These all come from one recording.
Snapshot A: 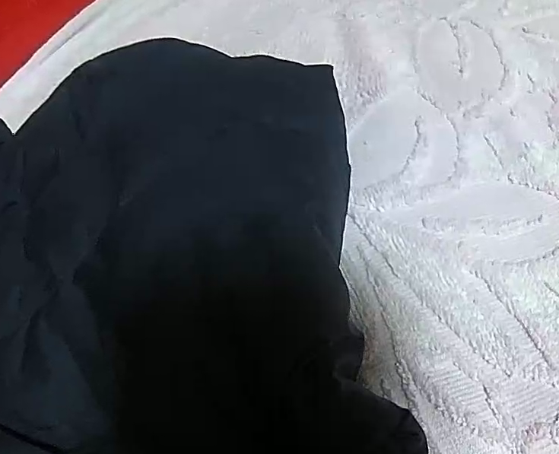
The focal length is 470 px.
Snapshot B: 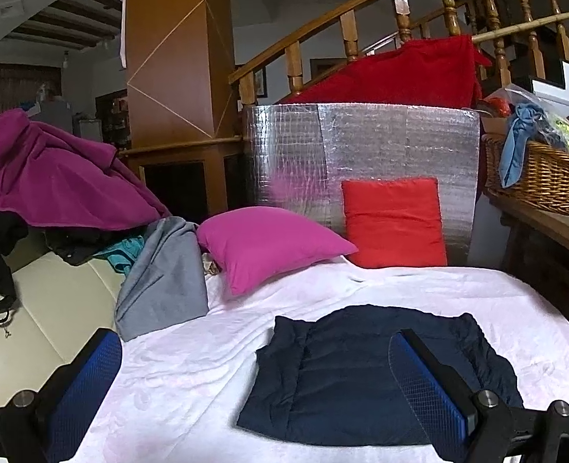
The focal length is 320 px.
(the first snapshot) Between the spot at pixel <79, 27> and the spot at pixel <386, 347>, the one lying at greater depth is the spot at pixel <79, 27>.
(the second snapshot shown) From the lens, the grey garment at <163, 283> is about 812 millimeters away.
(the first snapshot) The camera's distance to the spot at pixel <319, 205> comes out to 155 millimeters.
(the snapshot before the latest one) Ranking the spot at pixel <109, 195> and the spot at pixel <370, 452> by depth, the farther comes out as the spot at pixel <109, 195>.
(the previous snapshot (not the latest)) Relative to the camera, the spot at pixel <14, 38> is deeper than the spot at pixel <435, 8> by 303 millimeters.
